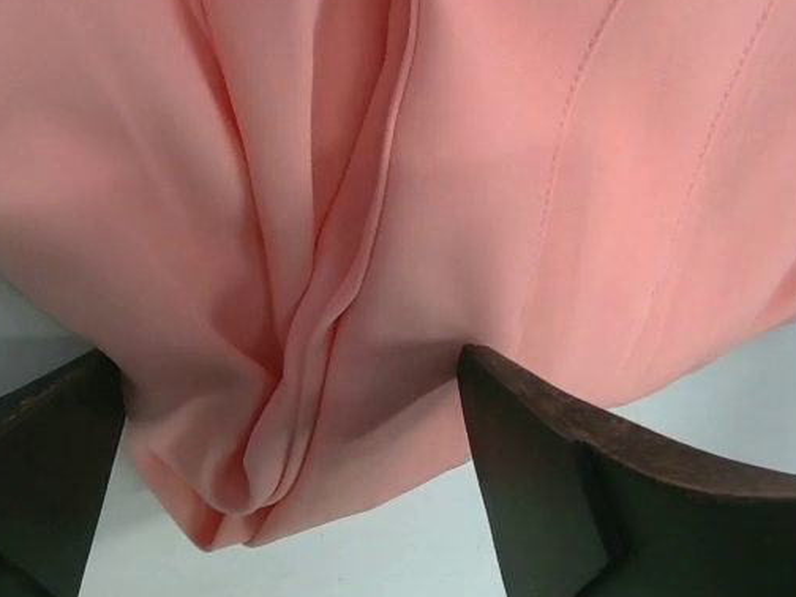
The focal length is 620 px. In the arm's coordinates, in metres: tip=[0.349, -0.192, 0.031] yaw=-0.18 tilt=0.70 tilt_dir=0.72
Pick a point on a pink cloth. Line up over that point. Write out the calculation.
Pink cloth: pixel (297, 150)
Where the gripper would land: (292, 357)
Offset right in the image ≈ 0.000 m
Offset up in the image ≈ 0.050 m
Image right, in the arm's axes = (cos(yaw), sin(yaw)) = (cos(-0.18), sin(-0.18)) = (0.984, -0.179)
Image up, in the arm's axes = (-sin(yaw), cos(yaw)) = (0.179, 0.984)
Move = offset right × image right + offset up × image up = 0.000 × (0.984, -0.179) + 0.050 × (0.179, 0.984) = (0.009, 0.049) m
New position = tip + move = (0.349, -0.192) + (0.009, 0.049) = (0.358, -0.143) m
Distance to move = √(0.009² + 0.049²) = 0.050 m
Lined up before moving (within 0.02 m)? 0.050 ≥ 0.02, so no
